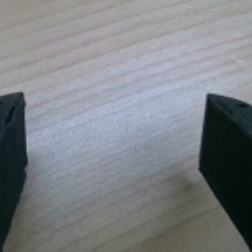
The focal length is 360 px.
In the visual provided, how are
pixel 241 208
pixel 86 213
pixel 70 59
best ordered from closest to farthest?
1. pixel 241 208
2. pixel 86 213
3. pixel 70 59

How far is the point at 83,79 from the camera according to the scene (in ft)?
0.417

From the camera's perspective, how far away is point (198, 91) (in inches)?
5.26

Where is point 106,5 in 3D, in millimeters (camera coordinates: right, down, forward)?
(-8, -50, 147)

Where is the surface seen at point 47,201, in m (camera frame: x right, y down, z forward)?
(-0.023, 0.022, 0.104)

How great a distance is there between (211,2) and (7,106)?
111 mm

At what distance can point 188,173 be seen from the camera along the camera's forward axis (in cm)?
11.7

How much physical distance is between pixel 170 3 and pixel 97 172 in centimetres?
8.3

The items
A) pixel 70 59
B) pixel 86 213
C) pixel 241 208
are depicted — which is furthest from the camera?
pixel 70 59

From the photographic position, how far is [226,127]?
86mm

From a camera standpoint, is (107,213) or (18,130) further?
(107,213)

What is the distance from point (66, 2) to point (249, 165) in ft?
0.335

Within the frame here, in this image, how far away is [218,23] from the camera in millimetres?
152

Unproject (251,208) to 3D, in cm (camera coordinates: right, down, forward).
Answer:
(2.5, 1.7, 7.8)

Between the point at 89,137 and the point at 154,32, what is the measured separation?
2.16 inches

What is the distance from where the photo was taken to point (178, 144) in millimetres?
122

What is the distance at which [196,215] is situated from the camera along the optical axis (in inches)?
4.37

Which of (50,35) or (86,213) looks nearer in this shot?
(86,213)

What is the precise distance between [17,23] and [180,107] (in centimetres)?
7.0

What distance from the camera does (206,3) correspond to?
15.7 centimetres

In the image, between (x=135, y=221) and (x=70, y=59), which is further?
(x=70, y=59)

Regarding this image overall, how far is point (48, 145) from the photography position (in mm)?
113

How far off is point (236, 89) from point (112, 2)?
0.061 m
